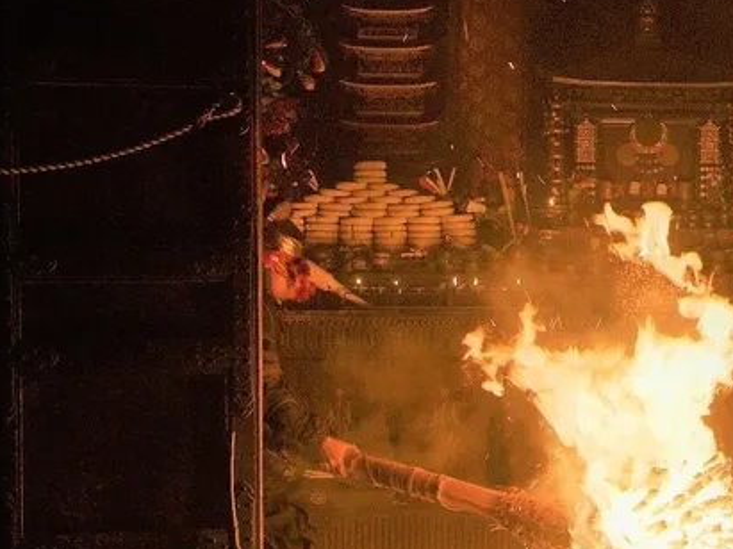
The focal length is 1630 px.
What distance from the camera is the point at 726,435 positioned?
11782 mm

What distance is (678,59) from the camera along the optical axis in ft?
42.0

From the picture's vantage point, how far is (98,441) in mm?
7568

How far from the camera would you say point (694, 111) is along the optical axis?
12719mm

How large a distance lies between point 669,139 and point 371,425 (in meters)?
3.28

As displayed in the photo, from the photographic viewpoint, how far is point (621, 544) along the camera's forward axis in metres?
9.02

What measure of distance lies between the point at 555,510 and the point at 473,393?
2760mm

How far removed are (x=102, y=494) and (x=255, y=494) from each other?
679mm

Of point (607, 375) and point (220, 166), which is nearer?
point (220, 166)

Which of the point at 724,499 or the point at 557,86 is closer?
the point at 724,499

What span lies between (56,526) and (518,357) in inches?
167

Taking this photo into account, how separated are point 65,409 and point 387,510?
14.5 feet

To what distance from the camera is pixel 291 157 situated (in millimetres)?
10898

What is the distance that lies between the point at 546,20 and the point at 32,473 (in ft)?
23.2

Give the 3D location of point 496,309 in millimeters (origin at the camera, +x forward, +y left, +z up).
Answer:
(12024, -952, -253)

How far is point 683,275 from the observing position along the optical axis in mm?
11998

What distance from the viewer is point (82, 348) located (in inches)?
296

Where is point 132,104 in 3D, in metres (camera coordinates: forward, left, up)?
(7.61, 1.02, 0.75)

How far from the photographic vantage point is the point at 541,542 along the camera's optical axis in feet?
30.7

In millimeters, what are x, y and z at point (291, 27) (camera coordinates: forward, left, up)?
(9766, 418, 1428)

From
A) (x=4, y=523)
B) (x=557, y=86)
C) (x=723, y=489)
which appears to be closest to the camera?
(x=4, y=523)

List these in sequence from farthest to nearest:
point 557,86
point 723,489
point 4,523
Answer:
point 557,86, point 723,489, point 4,523
